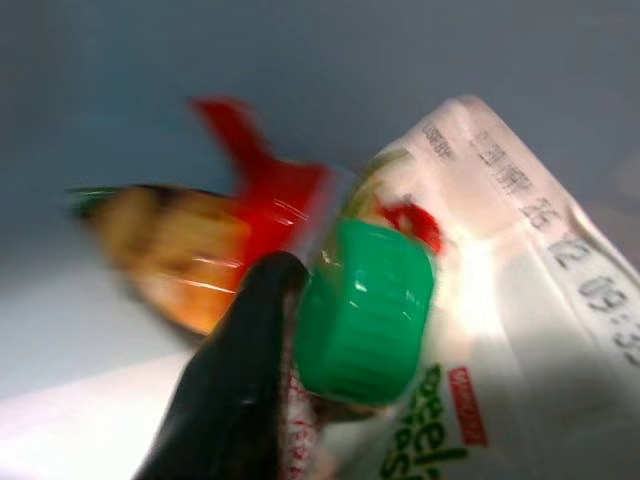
> camera to the white carton located at (480, 331) distance pls
No need to be exact.
3 inches
> Which of pixel (480, 349) or pixel (77, 379) is the shorter distance from the camera?
pixel (480, 349)
> How far from the camera would you say pixel (473, 397) is? No need to be exact.
3 inches
